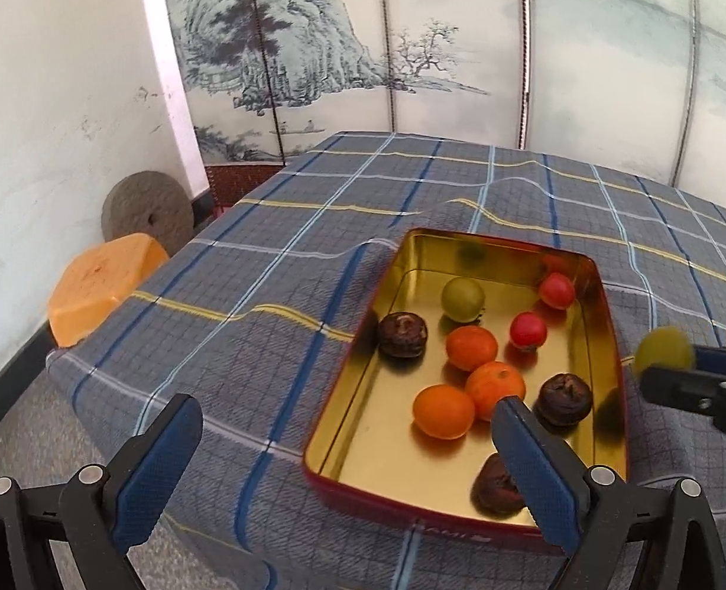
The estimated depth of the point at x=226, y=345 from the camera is 26.9 cm.
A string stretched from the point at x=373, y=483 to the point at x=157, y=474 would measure 15.9 cm.
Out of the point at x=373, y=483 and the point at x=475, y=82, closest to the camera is the point at x=373, y=483.
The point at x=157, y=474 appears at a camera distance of 7.3 cm.
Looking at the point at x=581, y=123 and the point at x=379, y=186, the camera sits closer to the point at x=379, y=186.
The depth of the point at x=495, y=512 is 18.0 cm.
